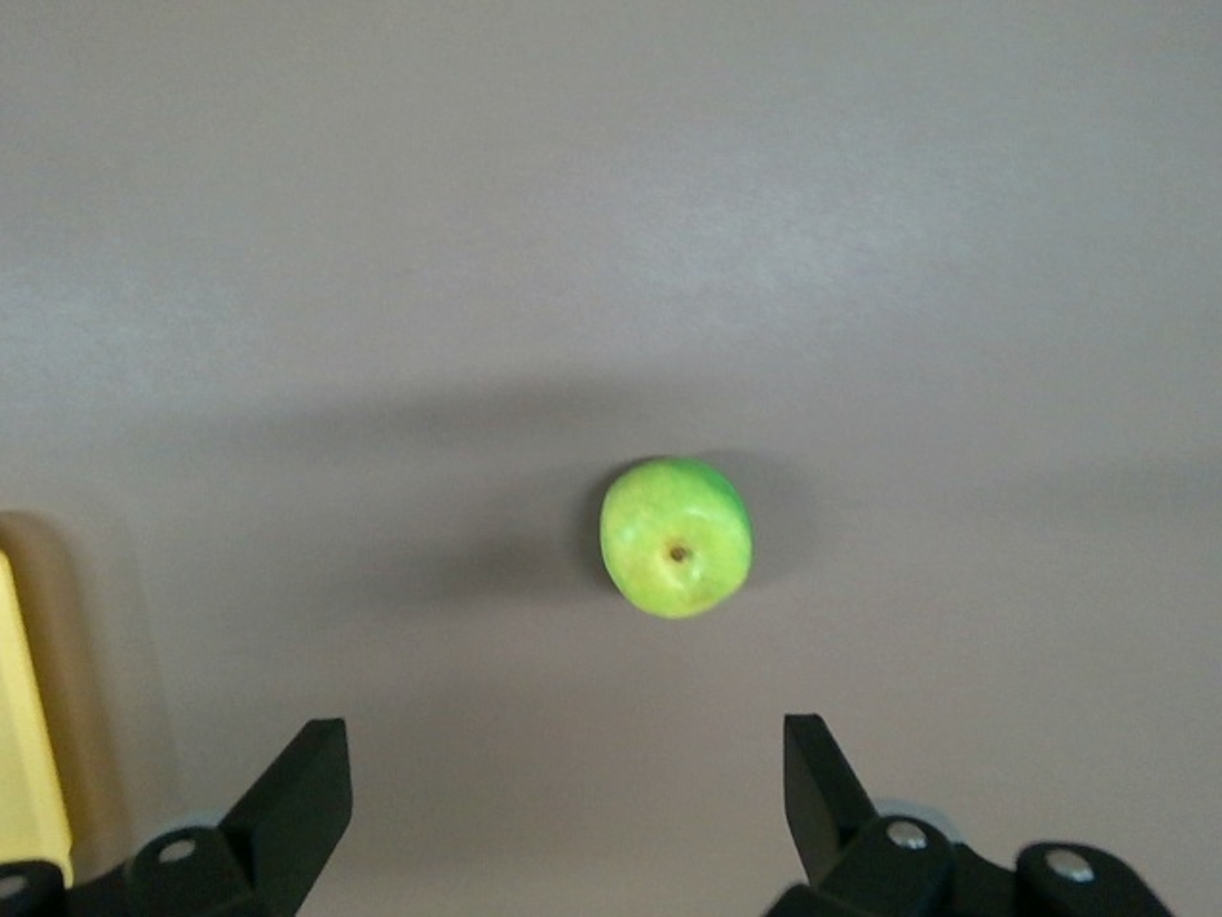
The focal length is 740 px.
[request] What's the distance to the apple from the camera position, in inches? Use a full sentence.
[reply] The image puts the apple at a depth of 14.1 in.
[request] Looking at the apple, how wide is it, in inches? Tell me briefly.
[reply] The true width of the apple is 3.0 in.
